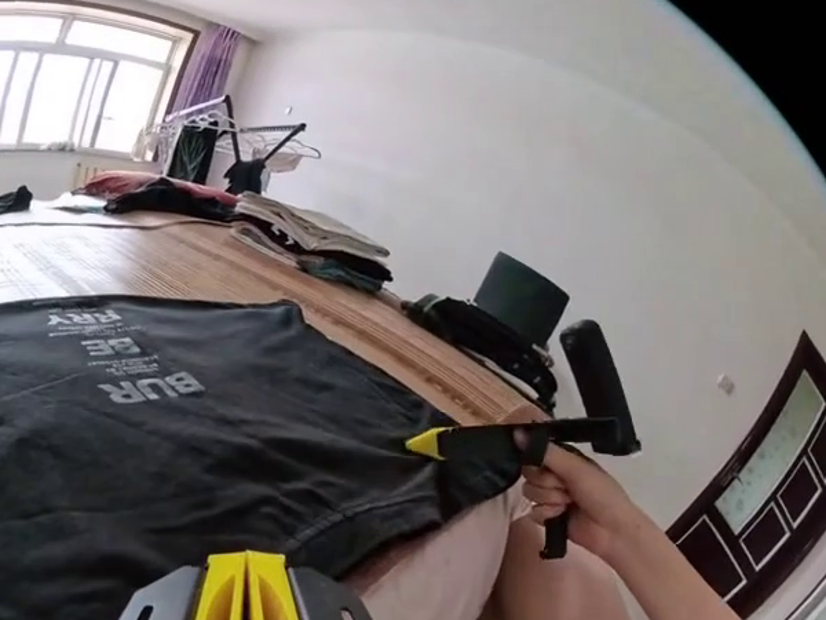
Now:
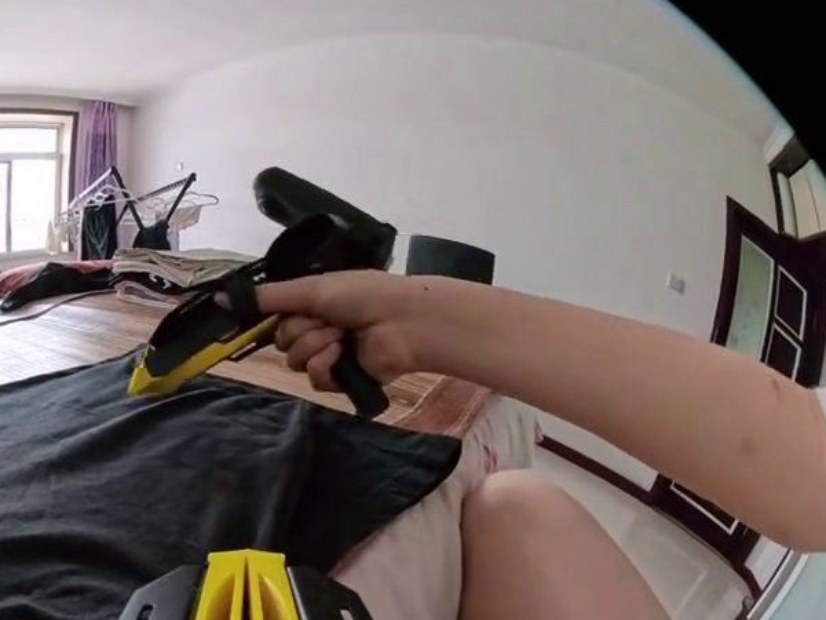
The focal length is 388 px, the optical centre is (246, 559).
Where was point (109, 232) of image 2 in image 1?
[204, 155]
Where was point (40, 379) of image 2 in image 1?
[207, 306]
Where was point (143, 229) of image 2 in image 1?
[239, 162]
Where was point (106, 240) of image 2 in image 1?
[199, 162]
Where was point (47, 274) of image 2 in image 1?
[158, 189]
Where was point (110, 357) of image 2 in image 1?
[259, 303]
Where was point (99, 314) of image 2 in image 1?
[221, 248]
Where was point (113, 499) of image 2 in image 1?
[339, 442]
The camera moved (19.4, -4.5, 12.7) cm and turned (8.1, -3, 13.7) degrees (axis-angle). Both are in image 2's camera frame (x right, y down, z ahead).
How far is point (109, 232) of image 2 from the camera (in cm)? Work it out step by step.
Same point in image 1: (204, 155)
Lens distortion: too large to triangulate
Estimated depth ≈ 248.9 cm
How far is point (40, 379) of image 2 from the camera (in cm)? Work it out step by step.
Same point in image 1: (207, 306)
Lens distortion: too large to triangulate
Estimated depth ≈ 51.7 cm
